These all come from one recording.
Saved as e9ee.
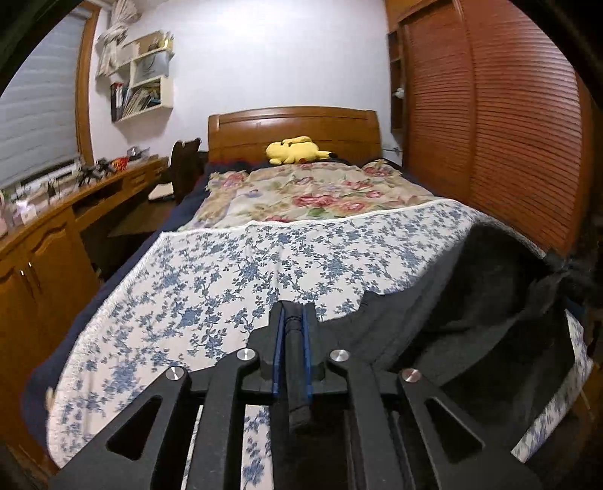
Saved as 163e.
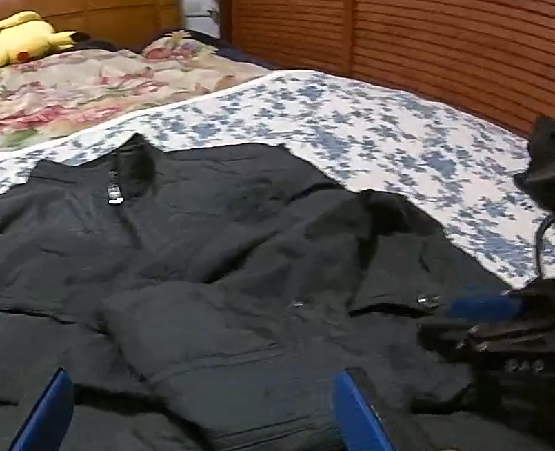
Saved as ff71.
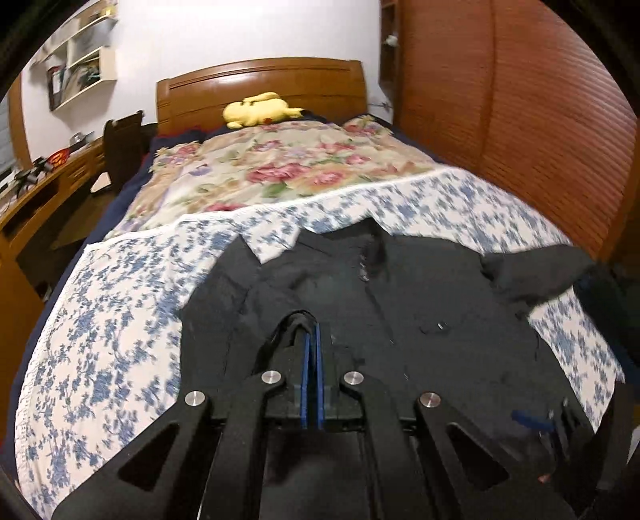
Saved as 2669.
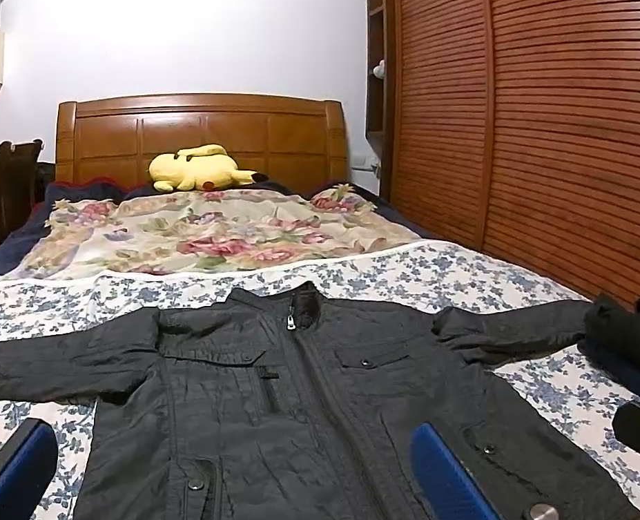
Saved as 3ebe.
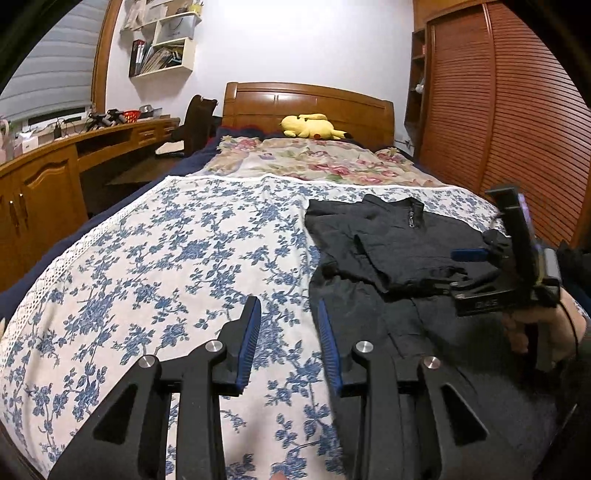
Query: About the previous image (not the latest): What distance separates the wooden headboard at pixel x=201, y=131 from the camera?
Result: 72.9 inches
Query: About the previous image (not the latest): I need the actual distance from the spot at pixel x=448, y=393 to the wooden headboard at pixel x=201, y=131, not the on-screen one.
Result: 66.8 inches
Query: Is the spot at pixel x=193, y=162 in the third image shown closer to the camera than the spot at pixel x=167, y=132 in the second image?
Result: no
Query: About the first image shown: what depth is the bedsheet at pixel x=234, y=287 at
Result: 19.5 inches
